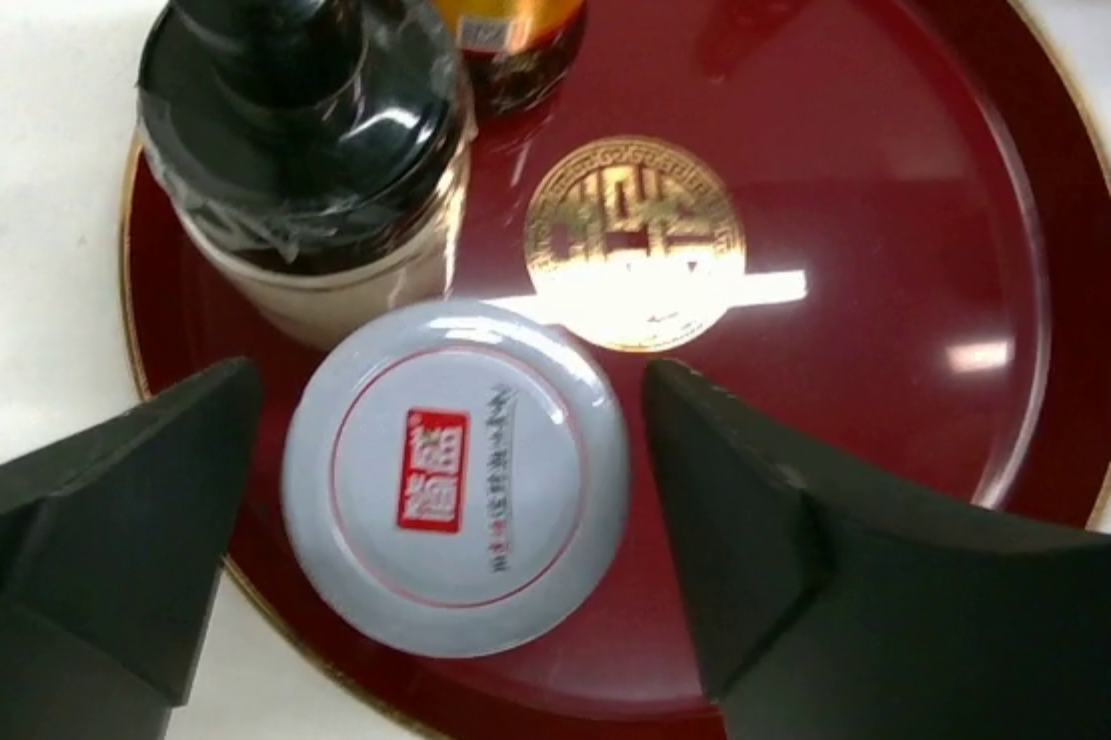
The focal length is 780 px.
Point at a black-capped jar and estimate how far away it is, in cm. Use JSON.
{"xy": [307, 101], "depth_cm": 11.9}
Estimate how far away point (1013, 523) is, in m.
0.071
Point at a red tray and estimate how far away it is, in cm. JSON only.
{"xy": [827, 89], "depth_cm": 26.9}
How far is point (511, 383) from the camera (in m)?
0.139
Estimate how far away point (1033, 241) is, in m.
0.260
